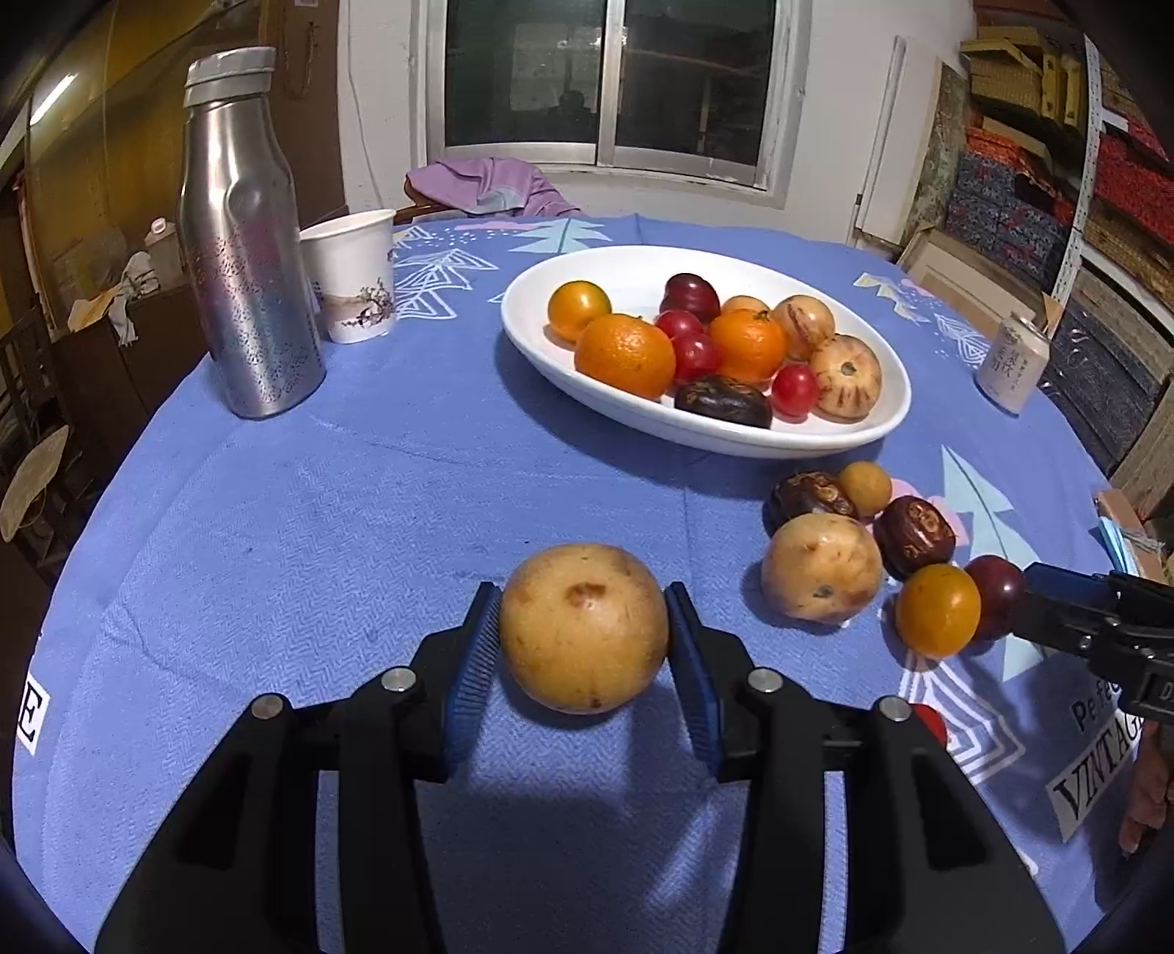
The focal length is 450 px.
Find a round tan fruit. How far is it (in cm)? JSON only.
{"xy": [585, 617], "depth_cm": 9.8}
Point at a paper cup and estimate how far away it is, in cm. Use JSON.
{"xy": [344, 253], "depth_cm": 22.9}
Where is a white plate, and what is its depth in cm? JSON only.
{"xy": [633, 273], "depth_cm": 32.9}
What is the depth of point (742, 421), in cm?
18.2
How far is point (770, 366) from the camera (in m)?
0.22
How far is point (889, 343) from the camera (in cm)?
33.9
